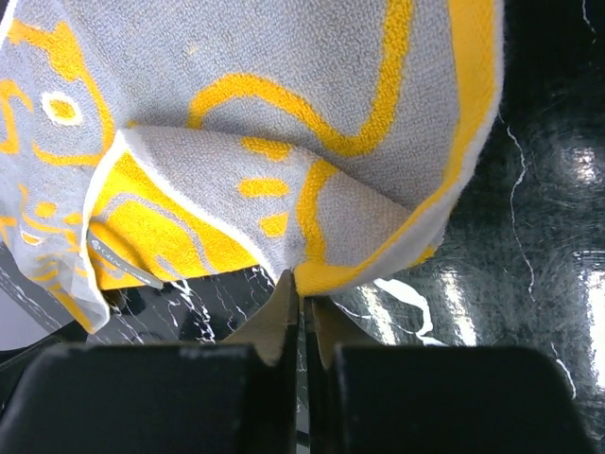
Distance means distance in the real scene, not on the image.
What's the length of the vector from the spot at x=239, y=167 to the spot at x=342, y=76? Roughly is fine. Tell me briefly.
I'd say 5 centimetres.
Distance from camera to the spot at x=413, y=121: does it exceed 20 centimetres?
Nope
I want to know how far the spot at x=111, y=35 is from the camera. Roughly is fine. Tell me briefly.
Close to 15 centimetres.
From the camera, how far is the spot at x=503, y=122? Roughly is fine. Tell me briefly.
About 10 centimetres.
How far does the spot at x=367, y=78 lie from the point of view of this shot? Roughly is fine. Tell me briefly.
Close to 11 centimetres.
As seen in the photo, which lies farther from the camera: the spot at x=239, y=167 or the spot at x=342, y=76? Tell me briefly.
That would be the spot at x=239, y=167.
Estimate the distance that separates the spot at x=367, y=78 and the spot at x=111, y=35. Roughly is fine. Tell me briefly.
11 centimetres
